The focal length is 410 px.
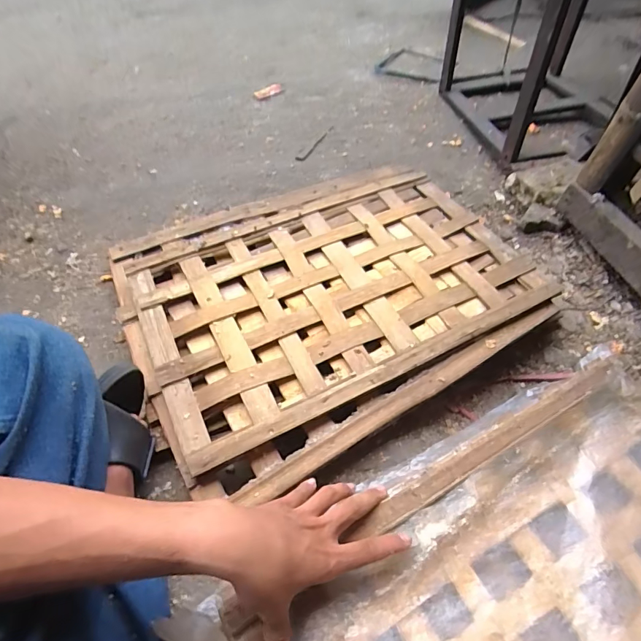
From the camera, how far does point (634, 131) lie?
1.920 ft

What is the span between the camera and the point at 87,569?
0.872 feet

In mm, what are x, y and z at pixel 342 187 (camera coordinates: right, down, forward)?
(39, -242, 757)

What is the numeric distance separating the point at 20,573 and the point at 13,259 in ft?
1.961

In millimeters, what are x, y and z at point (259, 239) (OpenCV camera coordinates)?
(-98, -129, 664)

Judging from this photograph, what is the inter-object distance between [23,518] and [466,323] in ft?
1.624

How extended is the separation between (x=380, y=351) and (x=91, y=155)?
74.5 centimetres

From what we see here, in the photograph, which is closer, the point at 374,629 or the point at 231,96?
the point at 374,629

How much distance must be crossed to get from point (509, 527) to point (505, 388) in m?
0.225

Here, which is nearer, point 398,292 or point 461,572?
point 461,572

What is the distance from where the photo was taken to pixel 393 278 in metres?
0.604

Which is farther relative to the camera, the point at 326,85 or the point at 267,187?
the point at 326,85

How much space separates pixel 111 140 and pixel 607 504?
1053mm

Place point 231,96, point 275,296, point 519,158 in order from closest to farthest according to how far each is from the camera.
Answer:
point 275,296, point 519,158, point 231,96

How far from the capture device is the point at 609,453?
0.446 m

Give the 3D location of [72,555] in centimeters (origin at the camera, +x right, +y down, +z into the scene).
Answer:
(-15.7, 14.9, 26.2)

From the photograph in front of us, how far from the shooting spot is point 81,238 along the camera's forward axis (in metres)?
0.729

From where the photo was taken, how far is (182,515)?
0.963 feet

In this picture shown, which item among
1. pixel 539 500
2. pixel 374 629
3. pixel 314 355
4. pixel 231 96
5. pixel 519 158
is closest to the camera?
pixel 374 629

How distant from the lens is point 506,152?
2.639 feet

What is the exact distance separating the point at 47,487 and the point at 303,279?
15.41 inches

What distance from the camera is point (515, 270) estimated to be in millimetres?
619

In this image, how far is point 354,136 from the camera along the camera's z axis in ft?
3.130
